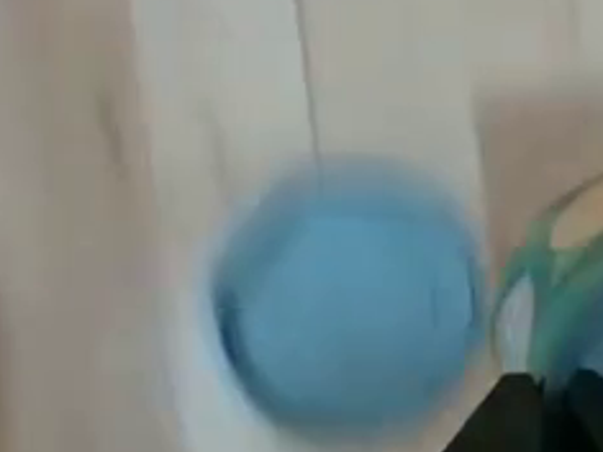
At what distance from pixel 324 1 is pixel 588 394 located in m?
0.155

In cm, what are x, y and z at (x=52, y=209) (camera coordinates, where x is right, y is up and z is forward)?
(-6.2, 0.4, 22.9)

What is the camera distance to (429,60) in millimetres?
218

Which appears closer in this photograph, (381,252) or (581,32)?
(381,252)

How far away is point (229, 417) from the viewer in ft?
0.718

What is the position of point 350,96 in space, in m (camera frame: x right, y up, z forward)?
(0.013, 0.034, 0.220)

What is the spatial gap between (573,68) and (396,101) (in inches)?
1.87

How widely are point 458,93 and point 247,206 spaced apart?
0.203ft

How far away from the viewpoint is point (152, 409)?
0.222 meters

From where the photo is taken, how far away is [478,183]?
21.4 centimetres

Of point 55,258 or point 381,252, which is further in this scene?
point 55,258

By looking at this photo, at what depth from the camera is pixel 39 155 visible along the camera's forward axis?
0.231m

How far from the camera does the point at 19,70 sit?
23.3 cm

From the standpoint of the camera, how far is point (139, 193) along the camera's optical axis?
226 mm

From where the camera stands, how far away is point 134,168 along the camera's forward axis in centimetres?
22.7

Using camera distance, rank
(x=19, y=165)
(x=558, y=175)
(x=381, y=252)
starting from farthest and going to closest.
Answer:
1. (x=19, y=165)
2. (x=558, y=175)
3. (x=381, y=252)

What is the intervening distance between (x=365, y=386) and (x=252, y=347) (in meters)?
0.026

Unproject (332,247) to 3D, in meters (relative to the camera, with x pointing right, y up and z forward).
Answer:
(0.008, -0.005, 0.190)

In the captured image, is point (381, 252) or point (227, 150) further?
point (227, 150)

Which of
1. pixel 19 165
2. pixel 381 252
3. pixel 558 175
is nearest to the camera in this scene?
pixel 381 252

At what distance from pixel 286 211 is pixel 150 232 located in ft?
0.159

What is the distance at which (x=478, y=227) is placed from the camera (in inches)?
8.39
